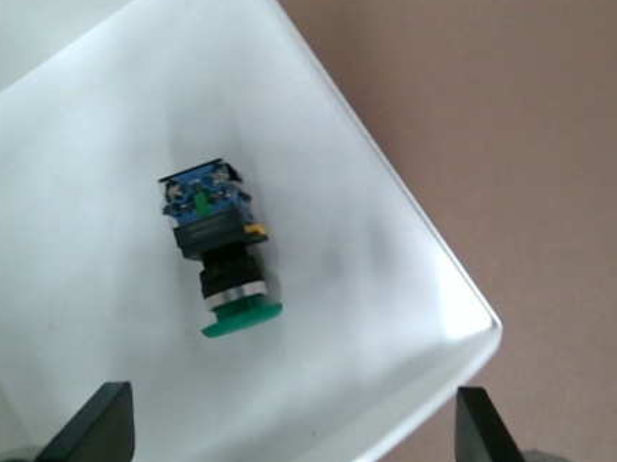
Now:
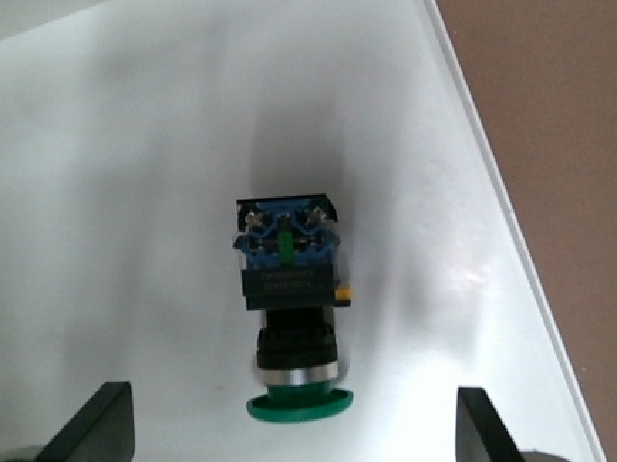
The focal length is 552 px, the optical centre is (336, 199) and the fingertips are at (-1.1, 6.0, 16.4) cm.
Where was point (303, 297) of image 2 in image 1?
[222, 236]
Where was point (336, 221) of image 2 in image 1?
[239, 178]
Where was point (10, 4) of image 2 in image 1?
out of view
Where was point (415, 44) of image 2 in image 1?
[272, 38]
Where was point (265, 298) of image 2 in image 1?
[194, 244]
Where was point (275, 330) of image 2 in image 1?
[208, 266]
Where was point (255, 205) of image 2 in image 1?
[172, 180]
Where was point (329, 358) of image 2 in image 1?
[255, 278]
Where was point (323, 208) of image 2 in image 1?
[223, 169]
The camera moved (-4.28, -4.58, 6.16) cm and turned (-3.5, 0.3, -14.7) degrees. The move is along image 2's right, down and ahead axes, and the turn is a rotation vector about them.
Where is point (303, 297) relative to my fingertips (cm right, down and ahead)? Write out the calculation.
In image 1: (222, 236)
Lens distortion: small
Without the rotation = (222, 236) rotated by (3.5, -0.3, 14.7) degrees = (218, 172)
Parallax in y = 172 − 297 = -125 px
Pixels from centre = 172 − 199 = -27 px
Depth = (focal length × move down − pixels from centre × move ahead) ÷ parallax = (552 × (-4.58) − (-27) × 6.16) ÷ (-125) = (-2528.16 − (-166.32)) ÷ (-125) = -2361.84 ÷ (-125) = 18.9 cm
Right of the camera = (x − centre x) × depth ÷ focal length = (303 − 336) × 18.9 ÷ 552 = -1.1 cm
Down from the camera = (y − centre y) × depth ÷ focal length = (297 − 199) × 18.9 ÷ 552 = 3.4 cm
Offset = (right, down, depth) − fingertips = (-1.1, 3.4, 18.9) − (-1.1, 6.0, 16.4) = (0.0, -2.6, 2.5) cm
Between the fingers? no
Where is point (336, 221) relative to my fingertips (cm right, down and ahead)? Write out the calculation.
In image 1: (239, 178)
Lens distortion: small
Without the rotation = (239, 178) rotated by (3.5, -0.3, 14.7) degrees = (248, 120)
Parallax in y = 120 − 221 = -101 px
Pixels from centre = 120 − 199 = -79 px
Depth = (focal length × move down − pixels from centre × move ahead) ÷ parallax = (552 × (-4.58) − (-79) × 6.16) ÷ (-101) = (-2528.16 − (-486.64)) ÷ (-101) = -2041.52 ÷ (-101) = 20.2 cm
Right of the camera = (x − centre x) × depth ÷ focal length = (336 − 336) × 20.2 ÷ 552 = 0.0 cm
Down from the camera = (y − centre y) × depth ÷ focal length = (221 − 199) × 20.2 ÷ 552 = 0.8 cm
Offset = (right, down, depth) − fingertips = (0.0, 0.8, 20.2) − (-1.1, 6.0, 16.4) = (1.1, -5.2, 3.8) cm
Between the fingers? no
